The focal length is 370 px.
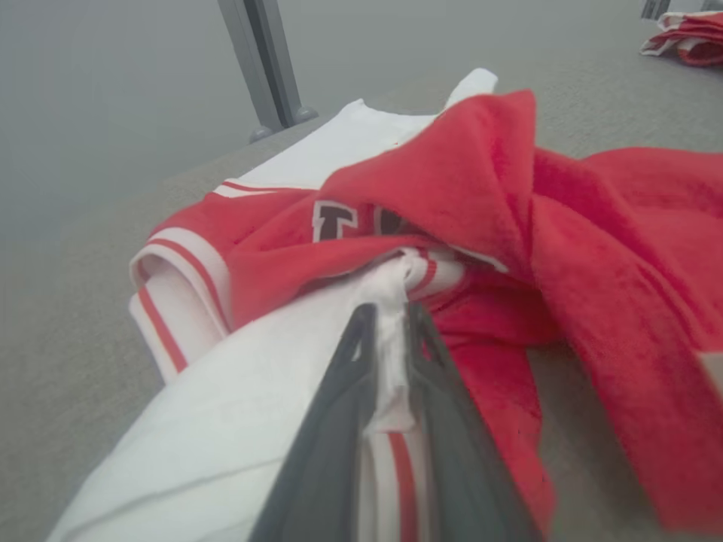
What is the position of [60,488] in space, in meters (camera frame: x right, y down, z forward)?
(-0.095, 0.069, 0.123)

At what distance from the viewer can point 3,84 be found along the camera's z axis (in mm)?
364

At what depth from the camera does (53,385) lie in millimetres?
152

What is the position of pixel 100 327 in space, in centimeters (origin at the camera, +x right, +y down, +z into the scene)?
(-11.1, 2.4, 16.8)

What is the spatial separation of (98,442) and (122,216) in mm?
148

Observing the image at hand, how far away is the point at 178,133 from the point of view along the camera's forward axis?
0.481 meters

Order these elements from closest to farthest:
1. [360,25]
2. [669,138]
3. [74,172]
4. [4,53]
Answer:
1. [669,138]
2. [4,53]
3. [74,172]
4. [360,25]

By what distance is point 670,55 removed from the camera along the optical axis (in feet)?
0.879

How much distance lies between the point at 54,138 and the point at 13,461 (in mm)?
408

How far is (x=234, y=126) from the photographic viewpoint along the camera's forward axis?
1.686ft

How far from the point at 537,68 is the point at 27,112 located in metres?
0.492

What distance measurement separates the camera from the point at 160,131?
0.467 metres

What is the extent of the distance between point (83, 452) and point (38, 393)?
0.040 metres

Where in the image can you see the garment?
(593, 226)

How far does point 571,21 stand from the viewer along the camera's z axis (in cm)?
70.4

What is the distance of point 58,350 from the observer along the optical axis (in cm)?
16.4

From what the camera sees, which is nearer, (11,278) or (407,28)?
(11,278)

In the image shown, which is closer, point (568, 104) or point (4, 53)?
point (568, 104)
